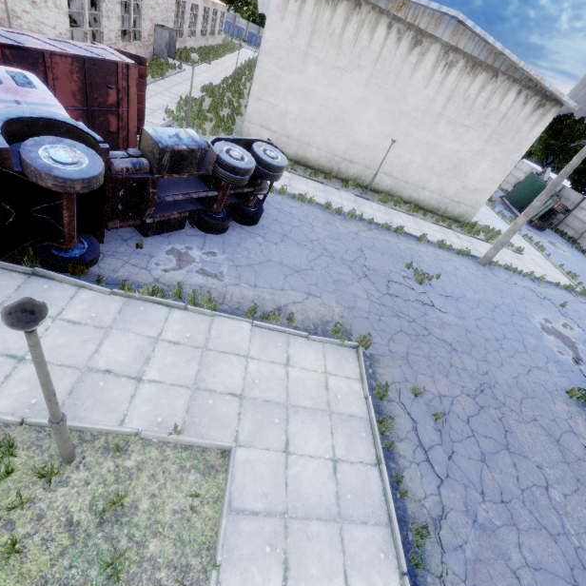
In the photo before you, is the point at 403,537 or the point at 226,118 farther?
the point at 226,118

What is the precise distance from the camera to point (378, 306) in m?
10.5

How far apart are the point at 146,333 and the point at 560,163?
161 feet

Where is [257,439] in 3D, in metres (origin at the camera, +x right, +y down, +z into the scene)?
(-0.68, 2.82, 5.88)

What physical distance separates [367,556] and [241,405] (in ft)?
10.9

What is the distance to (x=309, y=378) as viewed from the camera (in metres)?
7.33

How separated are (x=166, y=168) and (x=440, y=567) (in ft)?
32.9

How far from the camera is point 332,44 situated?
14.8 m

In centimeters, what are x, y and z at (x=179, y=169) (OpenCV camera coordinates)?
(-295, -320, 791)

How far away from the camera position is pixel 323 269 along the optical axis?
434 inches

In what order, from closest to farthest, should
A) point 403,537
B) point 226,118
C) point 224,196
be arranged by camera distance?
point 403,537 → point 224,196 → point 226,118

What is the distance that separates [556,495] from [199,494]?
27.4 feet

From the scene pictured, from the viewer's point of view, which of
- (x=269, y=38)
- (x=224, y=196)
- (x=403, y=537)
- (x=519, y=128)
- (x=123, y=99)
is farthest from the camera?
(x=519, y=128)

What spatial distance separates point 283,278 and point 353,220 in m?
7.13

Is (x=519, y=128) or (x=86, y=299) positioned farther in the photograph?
(x=519, y=128)

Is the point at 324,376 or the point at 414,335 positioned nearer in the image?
the point at 324,376

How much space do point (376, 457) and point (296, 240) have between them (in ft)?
26.0

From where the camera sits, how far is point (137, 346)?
640cm

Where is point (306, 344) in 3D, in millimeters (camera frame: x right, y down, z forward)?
(369, 1374, 8084)

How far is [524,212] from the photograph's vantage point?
14.9 metres

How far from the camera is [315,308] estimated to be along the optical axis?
30.4 ft

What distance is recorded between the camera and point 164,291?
7455 millimetres

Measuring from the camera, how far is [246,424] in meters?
6.02
